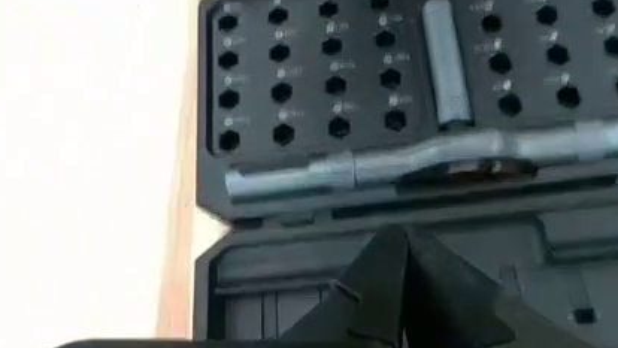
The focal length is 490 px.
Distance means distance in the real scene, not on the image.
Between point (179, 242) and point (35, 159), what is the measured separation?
0.236ft

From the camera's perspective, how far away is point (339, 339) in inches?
2.33

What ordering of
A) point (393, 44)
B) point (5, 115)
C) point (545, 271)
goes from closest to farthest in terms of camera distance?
point (545, 271) → point (393, 44) → point (5, 115)

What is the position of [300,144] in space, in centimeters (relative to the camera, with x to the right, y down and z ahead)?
(-0.2, -1.0, 15.7)

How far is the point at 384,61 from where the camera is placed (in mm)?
163

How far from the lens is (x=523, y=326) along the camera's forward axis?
6.0 centimetres

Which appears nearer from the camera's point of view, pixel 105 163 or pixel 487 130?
pixel 487 130

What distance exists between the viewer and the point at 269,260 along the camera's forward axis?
0.501ft

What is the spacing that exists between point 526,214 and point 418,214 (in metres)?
0.031

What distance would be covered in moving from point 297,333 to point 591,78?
0.451 feet

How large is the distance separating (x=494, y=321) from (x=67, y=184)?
170mm

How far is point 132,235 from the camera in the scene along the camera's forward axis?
0.175 meters

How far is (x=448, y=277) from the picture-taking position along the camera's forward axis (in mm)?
76

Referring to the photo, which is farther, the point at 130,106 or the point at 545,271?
the point at 130,106

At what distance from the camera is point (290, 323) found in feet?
0.478

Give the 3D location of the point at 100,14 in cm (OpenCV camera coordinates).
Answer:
(-9.0, -6.9, 21.4)

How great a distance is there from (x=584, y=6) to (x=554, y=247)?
86 millimetres

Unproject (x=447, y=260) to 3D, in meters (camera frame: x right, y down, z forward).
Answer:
(0.024, 0.015, 0.083)

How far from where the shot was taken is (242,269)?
6.03 inches

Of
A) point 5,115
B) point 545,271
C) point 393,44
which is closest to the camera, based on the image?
point 545,271

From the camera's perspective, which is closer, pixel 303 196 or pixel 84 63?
pixel 303 196

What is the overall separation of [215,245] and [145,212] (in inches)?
1.48

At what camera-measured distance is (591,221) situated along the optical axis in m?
0.131
